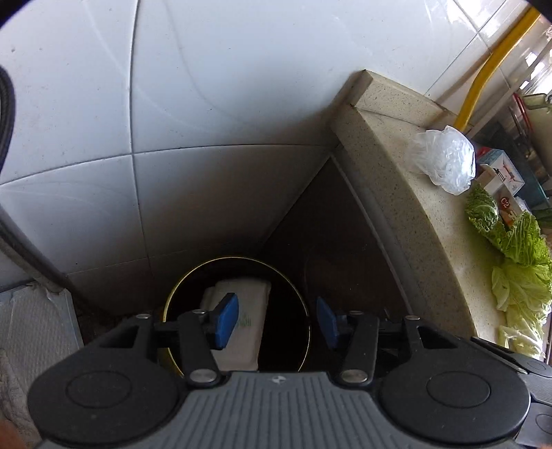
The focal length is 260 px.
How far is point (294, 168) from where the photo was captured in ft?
1.040

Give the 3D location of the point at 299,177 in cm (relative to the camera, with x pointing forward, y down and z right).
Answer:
(34.1, -7.9, 3.3)

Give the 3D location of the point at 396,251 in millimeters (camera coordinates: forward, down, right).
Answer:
(238, 15, 121)

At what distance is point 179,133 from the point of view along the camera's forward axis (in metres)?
0.202

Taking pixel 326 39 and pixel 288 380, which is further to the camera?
pixel 326 39

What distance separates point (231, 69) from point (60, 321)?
15.24 inches

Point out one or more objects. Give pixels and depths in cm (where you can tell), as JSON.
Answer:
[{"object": "round black bin", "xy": [293, 311]}, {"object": "tiled wall", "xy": [173, 86], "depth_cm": 15.6}, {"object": "small carton", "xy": [504, 204]}, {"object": "white packet", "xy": [242, 321]}]

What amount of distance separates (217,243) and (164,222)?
0.442ft

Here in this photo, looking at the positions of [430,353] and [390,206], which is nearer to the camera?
[430,353]

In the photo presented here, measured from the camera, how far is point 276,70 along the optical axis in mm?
177

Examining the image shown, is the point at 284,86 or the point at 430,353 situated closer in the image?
the point at 430,353

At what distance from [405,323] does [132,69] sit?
0.212 m

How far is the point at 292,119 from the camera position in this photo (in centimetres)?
23.7

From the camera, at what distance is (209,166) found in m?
0.256

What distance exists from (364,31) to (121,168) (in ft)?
0.812

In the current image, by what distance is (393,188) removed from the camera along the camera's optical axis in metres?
0.204

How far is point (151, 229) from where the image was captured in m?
0.314

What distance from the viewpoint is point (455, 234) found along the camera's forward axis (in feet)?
0.612
